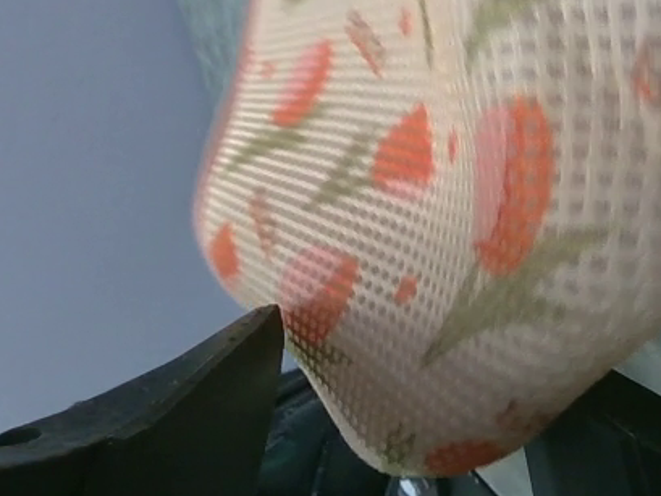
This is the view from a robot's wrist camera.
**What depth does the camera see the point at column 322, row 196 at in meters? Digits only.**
0.150

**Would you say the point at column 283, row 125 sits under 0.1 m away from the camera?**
nope

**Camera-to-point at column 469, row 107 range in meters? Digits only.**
0.103

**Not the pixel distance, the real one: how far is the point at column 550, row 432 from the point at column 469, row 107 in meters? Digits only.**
0.055

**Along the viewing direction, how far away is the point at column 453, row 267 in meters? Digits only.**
0.108

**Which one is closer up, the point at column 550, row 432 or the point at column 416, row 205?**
point at column 550, row 432

